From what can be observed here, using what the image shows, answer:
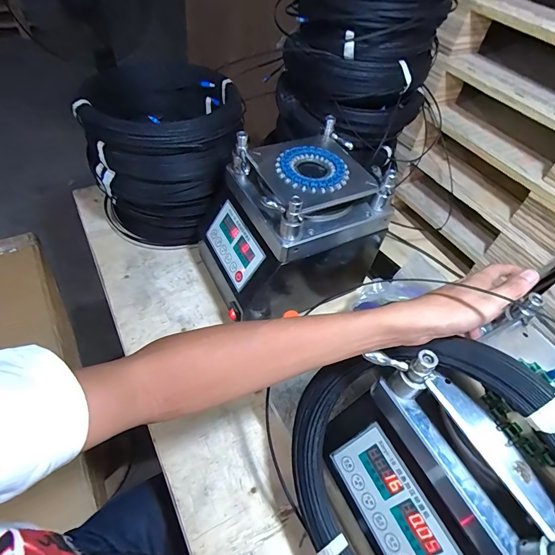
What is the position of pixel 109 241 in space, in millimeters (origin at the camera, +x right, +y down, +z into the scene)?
(-385, -83, 821)

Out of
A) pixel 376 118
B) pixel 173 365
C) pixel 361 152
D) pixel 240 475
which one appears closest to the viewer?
pixel 173 365

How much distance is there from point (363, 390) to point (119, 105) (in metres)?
0.816

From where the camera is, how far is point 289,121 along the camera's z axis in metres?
0.920

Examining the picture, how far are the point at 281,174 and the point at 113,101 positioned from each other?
1.718 ft

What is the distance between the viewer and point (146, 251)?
0.792 m

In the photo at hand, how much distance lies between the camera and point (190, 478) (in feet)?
1.740

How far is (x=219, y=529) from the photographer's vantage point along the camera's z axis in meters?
0.496

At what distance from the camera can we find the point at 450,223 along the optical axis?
103.5 cm

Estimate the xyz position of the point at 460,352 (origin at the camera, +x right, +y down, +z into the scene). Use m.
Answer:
(0.180, 0.074, 0.354)

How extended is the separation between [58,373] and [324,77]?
30.03 inches

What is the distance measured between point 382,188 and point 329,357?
1.091 ft

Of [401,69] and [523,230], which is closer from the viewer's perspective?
[401,69]

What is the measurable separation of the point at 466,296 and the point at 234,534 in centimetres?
44.0

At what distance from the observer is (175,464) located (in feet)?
1.765

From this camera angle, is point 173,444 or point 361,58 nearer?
point 173,444

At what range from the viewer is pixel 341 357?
0.358m

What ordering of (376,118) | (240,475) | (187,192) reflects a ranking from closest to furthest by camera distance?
(240,475) < (187,192) < (376,118)

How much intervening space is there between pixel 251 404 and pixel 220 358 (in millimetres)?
309

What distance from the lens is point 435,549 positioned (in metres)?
0.372

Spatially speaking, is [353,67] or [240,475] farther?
[353,67]

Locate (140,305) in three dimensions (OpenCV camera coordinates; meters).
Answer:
(-0.270, 0.055, 0.709)

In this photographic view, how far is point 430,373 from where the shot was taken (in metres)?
0.369
